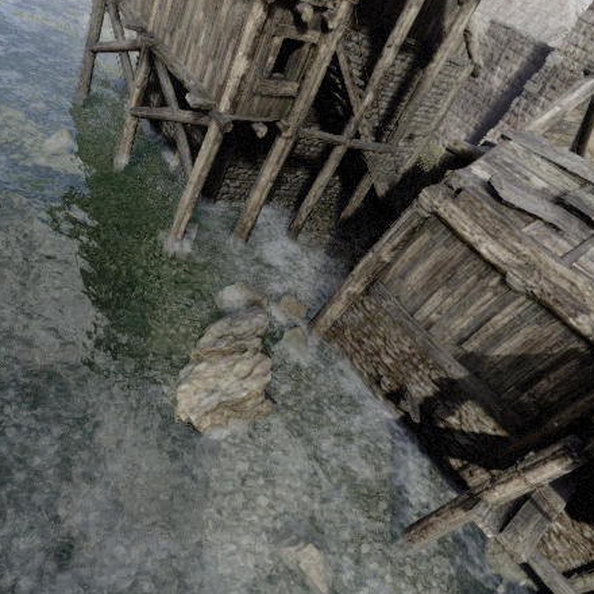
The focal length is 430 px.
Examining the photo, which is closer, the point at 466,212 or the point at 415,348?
the point at 466,212

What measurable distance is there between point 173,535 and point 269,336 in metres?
5.73

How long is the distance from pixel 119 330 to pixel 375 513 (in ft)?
24.0

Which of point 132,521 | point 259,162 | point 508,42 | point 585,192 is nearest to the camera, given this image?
point 132,521

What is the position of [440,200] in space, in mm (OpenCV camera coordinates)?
(3020, -2058, 9673)

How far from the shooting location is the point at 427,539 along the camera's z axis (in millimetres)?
8643

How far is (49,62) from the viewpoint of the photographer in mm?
18562

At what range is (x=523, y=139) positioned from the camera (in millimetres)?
10186

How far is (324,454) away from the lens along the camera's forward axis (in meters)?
10.2

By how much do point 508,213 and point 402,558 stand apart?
7.37m

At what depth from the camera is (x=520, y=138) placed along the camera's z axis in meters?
10.2

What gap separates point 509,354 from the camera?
932 cm

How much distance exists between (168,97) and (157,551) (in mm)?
11793

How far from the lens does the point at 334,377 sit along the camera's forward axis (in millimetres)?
11953

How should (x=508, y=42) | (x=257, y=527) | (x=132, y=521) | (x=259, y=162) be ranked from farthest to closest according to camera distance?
(x=508, y=42) → (x=259, y=162) → (x=257, y=527) → (x=132, y=521)

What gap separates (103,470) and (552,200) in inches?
408

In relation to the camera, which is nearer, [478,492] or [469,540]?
[478,492]

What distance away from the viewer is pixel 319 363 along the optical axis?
12.1 m

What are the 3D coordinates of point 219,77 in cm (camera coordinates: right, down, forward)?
(-196, -538, 1058)

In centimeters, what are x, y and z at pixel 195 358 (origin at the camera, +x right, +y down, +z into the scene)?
(-227, 135, 925)

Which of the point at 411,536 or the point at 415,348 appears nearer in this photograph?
the point at 411,536

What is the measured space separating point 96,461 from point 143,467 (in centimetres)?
91

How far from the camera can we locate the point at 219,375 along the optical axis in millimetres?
8701
